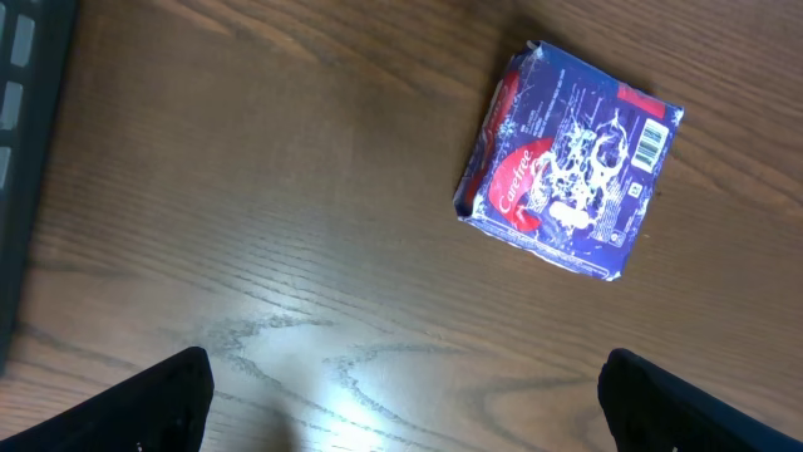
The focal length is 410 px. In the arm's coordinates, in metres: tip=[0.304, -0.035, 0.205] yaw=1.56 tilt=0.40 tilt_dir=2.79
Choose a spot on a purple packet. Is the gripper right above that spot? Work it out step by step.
Purple packet: at (556, 187)
Spot straight below the gripper: (363, 249)
Gap right in the image ~ 0.120 m
Gap up in the image ~ 0.046 m
Image right, in the arm's axes = (cos(yaw), sin(yaw)) = (cos(1.56), sin(1.56)) = (0.011, 1.000)
Image up, in the arm's axes = (-sin(yaw), cos(yaw)) = (-1.000, 0.011)
Move = gap right * image right + gap up * image up = 0.120 * (0.011, 1.000) + 0.046 * (-1.000, 0.011) = (-0.045, 0.121) m
New position = tip + move = (0.304, -0.035) + (-0.045, 0.121) = (0.259, 0.086) m
Length of the move = sqrt((-0.045)**2 + 0.121**2) = 0.129 m
Lined up (within 0.02 m)? 0.129 >= 0.02, so no
